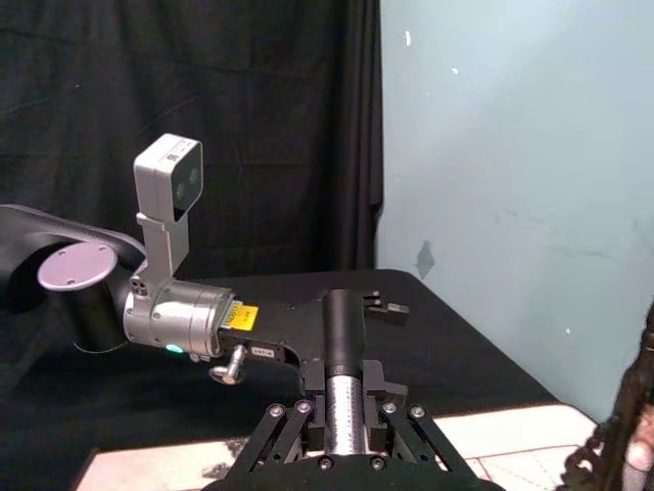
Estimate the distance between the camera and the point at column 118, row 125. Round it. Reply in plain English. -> Roughly 79 centimetres.
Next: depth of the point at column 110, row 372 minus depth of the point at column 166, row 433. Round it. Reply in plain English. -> Just about 9 centimetres.
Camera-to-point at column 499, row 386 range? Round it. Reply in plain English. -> Estimated at 47 centimetres.
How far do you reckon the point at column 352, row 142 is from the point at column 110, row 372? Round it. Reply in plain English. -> 68 centimetres or so.
